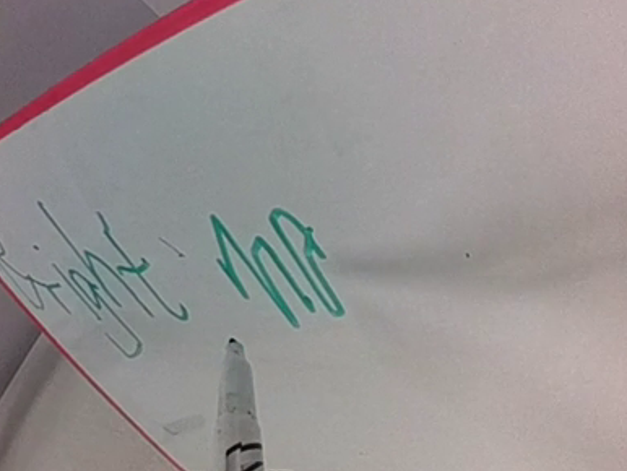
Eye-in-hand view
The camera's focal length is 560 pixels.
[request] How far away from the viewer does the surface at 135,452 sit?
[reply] Approx. 493 mm
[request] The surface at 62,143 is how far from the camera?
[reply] Approx. 190 mm
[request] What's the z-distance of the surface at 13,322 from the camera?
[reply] Approx. 729 mm
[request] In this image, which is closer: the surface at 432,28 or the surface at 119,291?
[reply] The surface at 432,28
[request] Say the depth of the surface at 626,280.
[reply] Approx. 137 mm
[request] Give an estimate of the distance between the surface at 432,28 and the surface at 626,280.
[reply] Approx. 85 mm
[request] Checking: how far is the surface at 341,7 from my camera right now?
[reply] Approx. 119 mm
